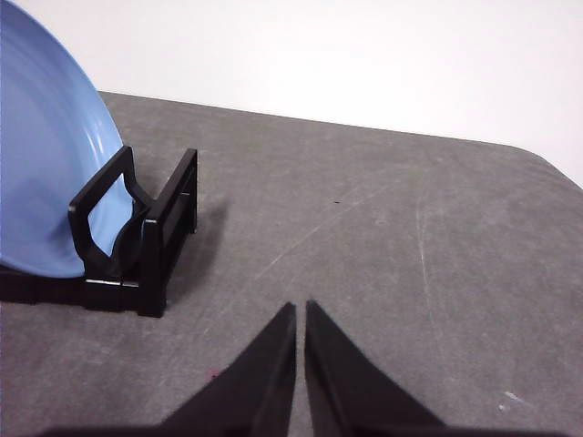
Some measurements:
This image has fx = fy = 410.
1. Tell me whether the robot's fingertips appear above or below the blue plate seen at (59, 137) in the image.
In the image, the robot's fingertips are below the blue plate seen at (59, 137).
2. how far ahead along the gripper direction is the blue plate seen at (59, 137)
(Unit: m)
Roughly 0.232 meters ahead of the tips.
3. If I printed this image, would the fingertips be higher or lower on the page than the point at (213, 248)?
In the image, the fingertips appear lower than the point at (213, 248).
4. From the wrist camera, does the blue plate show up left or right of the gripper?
The blue plate? left.
